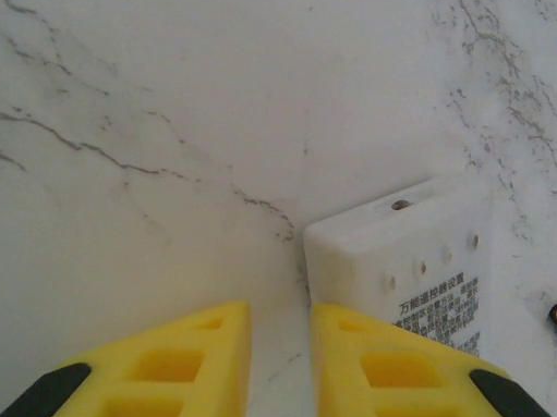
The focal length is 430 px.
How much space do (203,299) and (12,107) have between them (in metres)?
0.049

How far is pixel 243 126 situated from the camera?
82 millimetres

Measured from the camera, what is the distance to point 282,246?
0.094m

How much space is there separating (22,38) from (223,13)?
32mm

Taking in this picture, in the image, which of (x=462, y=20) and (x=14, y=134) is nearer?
(x=14, y=134)

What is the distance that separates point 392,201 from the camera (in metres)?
0.100

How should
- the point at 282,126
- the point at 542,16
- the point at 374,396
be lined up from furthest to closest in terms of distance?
the point at 542,16, the point at 282,126, the point at 374,396

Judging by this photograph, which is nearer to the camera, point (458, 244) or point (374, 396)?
point (374, 396)

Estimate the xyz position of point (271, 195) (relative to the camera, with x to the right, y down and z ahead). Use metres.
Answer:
(-0.001, -0.003, 0.089)

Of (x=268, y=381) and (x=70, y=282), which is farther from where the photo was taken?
(x=268, y=381)

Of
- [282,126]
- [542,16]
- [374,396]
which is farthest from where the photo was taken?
[542,16]

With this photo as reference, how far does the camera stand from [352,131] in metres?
0.096

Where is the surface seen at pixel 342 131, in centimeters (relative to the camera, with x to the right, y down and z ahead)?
(1.4, -1.7, 9.4)

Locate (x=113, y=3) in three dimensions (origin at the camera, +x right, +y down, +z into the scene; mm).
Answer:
(-26, -32, 65)

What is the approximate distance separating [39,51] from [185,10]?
2.4 cm

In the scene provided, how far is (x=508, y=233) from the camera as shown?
138 millimetres

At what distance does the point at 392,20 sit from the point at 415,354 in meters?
0.070

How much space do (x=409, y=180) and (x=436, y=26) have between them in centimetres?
3.8

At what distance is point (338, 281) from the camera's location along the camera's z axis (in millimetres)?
90

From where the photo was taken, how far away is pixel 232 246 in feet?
0.288

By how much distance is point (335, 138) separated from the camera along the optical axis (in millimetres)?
94

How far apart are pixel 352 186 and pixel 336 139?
0.041 feet

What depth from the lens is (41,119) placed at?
6.5 centimetres
